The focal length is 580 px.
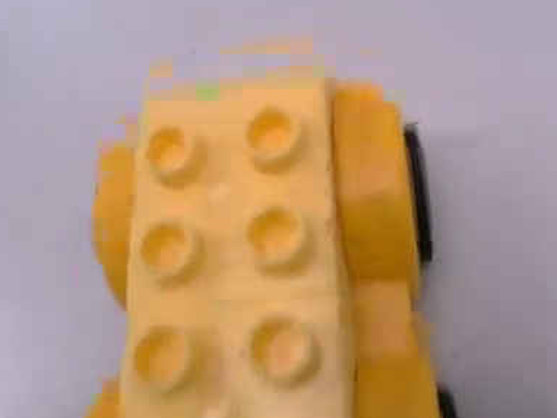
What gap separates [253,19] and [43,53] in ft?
0.20

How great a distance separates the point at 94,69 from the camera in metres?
0.15

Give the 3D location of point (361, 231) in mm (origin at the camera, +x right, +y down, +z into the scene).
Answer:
(12, 3, 84)

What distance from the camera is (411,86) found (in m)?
0.13

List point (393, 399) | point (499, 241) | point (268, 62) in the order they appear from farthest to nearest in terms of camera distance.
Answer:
point (268, 62) → point (499, 241) → point (393, 399)

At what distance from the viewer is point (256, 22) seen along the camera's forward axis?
14.6 cm

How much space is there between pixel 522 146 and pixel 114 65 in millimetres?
102

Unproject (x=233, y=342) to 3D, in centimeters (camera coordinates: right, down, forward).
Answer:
(-0.6, 1.8, 7.6)

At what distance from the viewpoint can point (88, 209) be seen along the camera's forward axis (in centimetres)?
13.7

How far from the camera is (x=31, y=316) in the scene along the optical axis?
13.0 centimetres

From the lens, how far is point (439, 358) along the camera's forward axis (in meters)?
0.11

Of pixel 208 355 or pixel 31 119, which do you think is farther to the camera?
pixel 31 119

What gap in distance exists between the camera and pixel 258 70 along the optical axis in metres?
0.14

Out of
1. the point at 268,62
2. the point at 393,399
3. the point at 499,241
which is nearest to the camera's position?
the point at 393,399

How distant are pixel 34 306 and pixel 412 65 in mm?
102

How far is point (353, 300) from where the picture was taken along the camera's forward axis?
0.267 feet

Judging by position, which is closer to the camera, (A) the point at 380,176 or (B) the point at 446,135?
(A) the point at 380,176

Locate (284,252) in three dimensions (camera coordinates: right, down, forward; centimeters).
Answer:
(0.1, 0.6, 7.8)

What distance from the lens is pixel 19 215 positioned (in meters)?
0.14

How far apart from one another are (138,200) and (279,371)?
0.03 meters

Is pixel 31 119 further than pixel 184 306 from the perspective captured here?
Yes
